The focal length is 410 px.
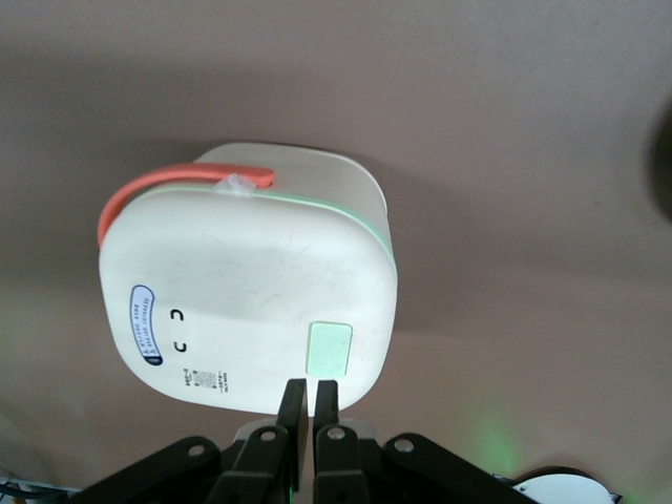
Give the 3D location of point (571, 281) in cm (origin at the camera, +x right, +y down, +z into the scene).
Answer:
(24.2, 3.1, 42.1)

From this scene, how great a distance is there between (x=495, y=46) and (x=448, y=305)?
0.26m

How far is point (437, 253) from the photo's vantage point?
1.374 ft

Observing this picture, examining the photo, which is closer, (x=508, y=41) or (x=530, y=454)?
(x=508, y=41)

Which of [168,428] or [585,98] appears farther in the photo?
[168,428]

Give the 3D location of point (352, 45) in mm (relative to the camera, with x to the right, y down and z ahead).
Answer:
(10, -173, 335)

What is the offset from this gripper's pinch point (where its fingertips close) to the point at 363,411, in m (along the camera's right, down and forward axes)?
(0.040, 0.157, 0.382)

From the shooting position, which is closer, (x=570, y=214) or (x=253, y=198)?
(x=253, y=198)

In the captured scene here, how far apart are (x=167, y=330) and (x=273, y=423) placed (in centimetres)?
16.2

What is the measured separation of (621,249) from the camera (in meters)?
0.40

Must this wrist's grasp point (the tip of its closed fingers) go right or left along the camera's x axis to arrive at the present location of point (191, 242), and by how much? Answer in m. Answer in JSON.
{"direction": "left", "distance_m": 0.074}

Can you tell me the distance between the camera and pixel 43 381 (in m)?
0.56

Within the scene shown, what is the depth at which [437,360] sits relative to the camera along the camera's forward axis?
19.13 inches

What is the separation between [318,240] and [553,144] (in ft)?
0.85

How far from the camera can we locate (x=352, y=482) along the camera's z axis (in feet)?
0.27

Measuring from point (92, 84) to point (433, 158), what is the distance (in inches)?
12.57

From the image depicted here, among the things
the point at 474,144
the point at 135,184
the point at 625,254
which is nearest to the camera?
the point at 135,184

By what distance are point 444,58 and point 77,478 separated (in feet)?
2.70

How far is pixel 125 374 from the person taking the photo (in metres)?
0.54

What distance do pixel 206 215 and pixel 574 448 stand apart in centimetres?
57.5

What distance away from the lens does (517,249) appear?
40.9 cm

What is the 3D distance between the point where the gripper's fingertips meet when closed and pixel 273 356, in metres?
0.11

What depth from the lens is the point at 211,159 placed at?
32.4cm

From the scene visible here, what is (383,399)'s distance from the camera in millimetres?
523

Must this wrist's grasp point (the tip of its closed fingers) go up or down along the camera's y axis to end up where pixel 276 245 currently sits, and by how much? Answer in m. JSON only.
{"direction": "up", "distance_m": 0.058}

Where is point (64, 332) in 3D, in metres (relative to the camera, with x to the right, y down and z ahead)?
(-0.354, 0.102, 0.514)

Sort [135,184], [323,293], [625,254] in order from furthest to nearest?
[625,254] → [135,184] → [323,293]
